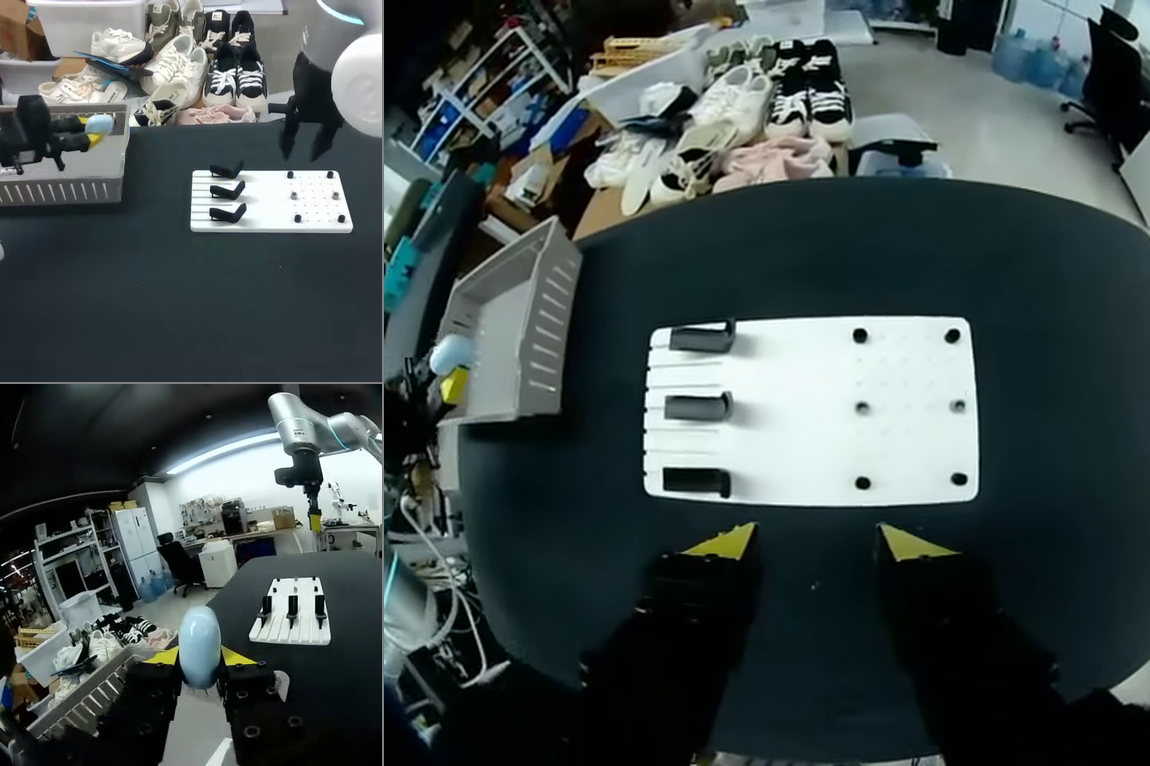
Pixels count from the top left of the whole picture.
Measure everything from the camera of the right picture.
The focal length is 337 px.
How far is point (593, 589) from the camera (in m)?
0.28
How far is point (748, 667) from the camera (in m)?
0.26
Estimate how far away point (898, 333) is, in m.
0.28
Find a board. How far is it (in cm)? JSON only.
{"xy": [844, 409], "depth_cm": 27.4}
